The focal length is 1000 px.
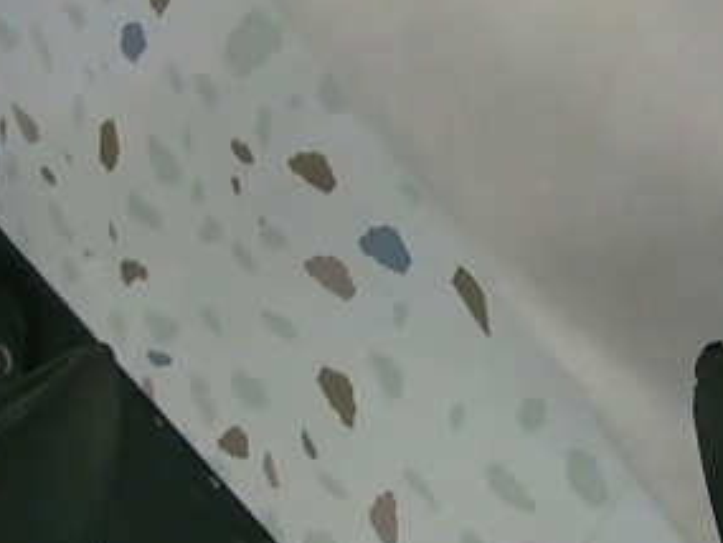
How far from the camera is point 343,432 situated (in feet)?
1.004

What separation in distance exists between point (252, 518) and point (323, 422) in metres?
0.069

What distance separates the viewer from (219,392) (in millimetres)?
351

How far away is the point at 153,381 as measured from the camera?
15.11 inches

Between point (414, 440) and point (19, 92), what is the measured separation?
0.720ft

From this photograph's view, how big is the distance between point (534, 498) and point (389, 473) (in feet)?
0.179

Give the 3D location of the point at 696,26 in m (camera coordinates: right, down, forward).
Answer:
(0.052, -0.038, 0.152)

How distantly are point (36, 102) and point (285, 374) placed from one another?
6.08 inches

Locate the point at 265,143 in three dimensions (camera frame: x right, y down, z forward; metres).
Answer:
(-0.028, -0.037, 0.292)

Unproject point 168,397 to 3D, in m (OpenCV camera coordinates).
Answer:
(-0.072, 0.047, 0.379)

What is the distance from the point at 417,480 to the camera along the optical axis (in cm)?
28.7

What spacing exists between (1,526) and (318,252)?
0.184m

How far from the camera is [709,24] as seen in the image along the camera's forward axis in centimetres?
15.0

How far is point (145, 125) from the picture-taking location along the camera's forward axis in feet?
1.102

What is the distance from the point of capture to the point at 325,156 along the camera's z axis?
27.4 cm

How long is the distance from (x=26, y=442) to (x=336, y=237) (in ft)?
0.558

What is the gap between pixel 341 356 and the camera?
11.60 inches

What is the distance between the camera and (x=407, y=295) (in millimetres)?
267
